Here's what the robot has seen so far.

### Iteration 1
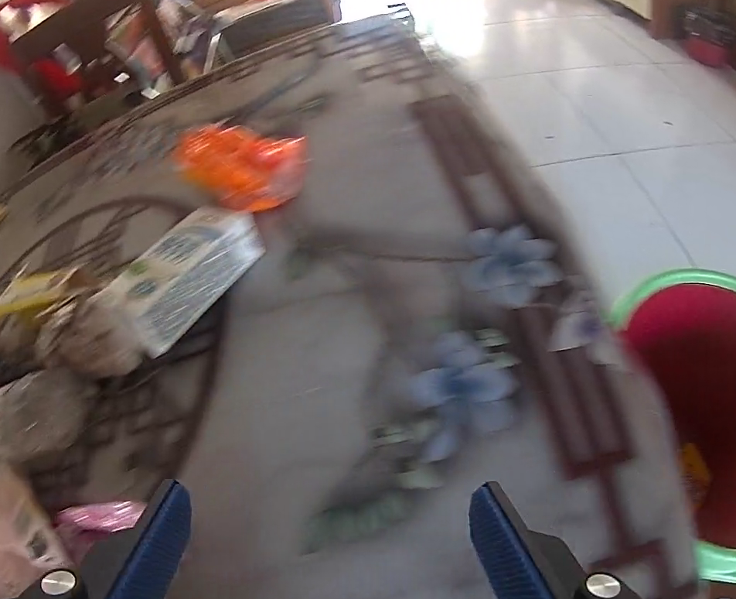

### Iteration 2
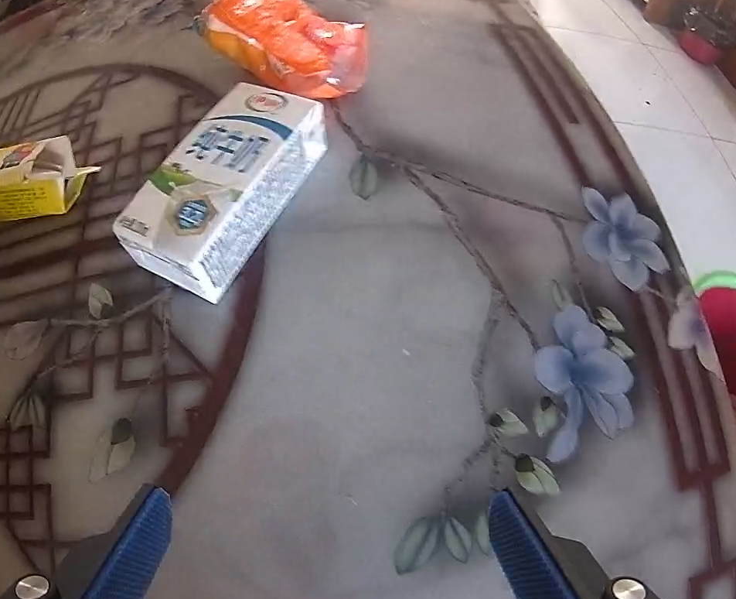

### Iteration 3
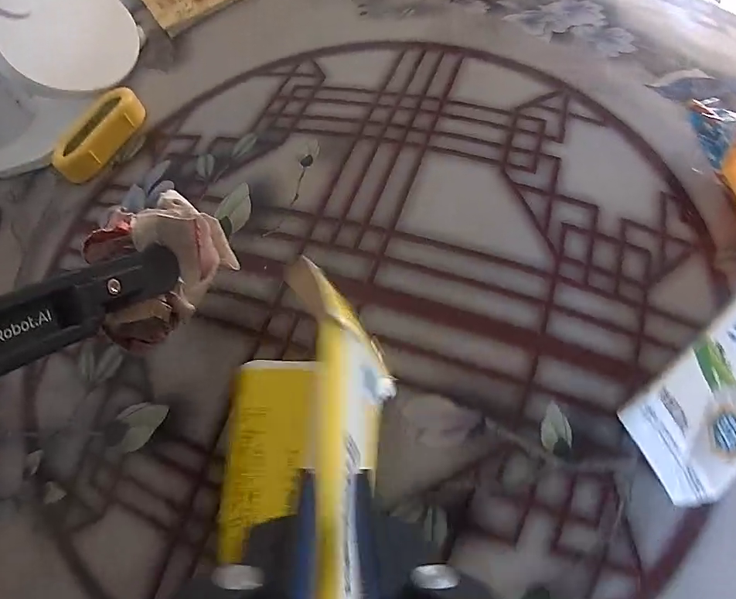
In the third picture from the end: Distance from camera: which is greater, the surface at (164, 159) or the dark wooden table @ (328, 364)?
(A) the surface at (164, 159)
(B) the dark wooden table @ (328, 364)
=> A
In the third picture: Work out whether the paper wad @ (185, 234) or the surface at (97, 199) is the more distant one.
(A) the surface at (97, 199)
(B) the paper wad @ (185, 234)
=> A
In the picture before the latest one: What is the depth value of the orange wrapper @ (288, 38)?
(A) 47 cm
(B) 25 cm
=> B
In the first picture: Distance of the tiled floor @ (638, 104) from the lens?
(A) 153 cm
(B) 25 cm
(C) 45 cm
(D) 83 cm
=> A
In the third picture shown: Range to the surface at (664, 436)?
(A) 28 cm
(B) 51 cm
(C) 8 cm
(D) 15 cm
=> D
